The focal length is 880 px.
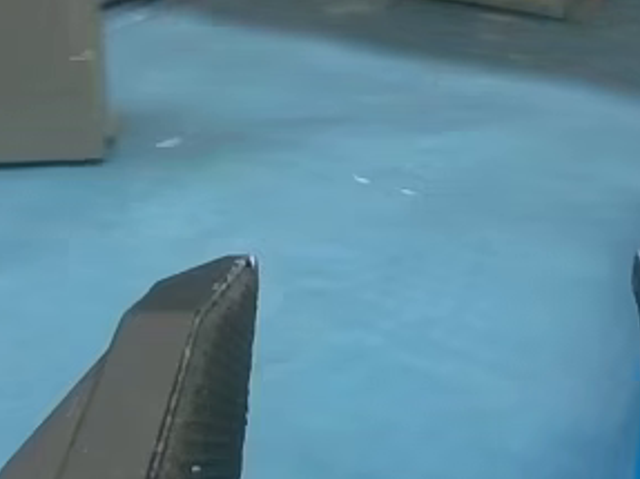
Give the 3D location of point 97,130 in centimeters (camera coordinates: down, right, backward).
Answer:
(-6.1, -12.2, -48.7)

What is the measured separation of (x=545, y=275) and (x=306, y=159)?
0.532ft

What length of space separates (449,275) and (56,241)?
0.182 metres

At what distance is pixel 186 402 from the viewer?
0.246 ft

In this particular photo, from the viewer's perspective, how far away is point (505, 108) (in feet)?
1.889

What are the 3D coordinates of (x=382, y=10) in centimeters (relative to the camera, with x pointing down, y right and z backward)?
(-20.2, 5.6, -76.3)

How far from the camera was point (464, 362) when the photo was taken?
339mm

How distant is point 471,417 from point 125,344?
247 mm

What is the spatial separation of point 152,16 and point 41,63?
27.9 cm

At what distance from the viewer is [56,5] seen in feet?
1.479

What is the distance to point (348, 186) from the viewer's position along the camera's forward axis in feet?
1.546

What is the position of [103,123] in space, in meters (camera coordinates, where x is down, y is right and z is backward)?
(-0.065, -0.119, -0.489)

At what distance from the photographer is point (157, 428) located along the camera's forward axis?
72 millimetres

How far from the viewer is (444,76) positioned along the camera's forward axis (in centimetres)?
62.5

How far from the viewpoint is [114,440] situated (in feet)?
0.236

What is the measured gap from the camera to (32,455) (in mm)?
72
